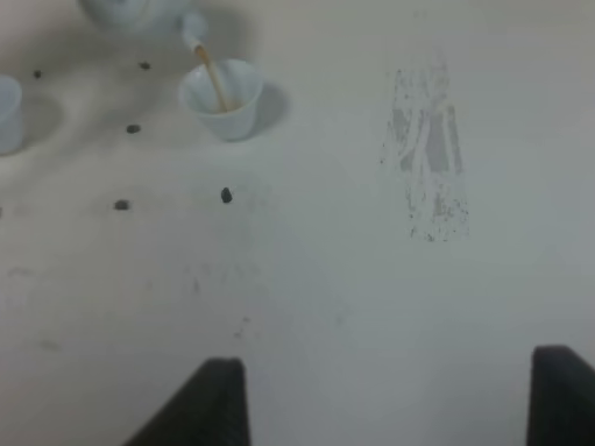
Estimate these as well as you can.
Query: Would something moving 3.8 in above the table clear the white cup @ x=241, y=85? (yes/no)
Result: Yes
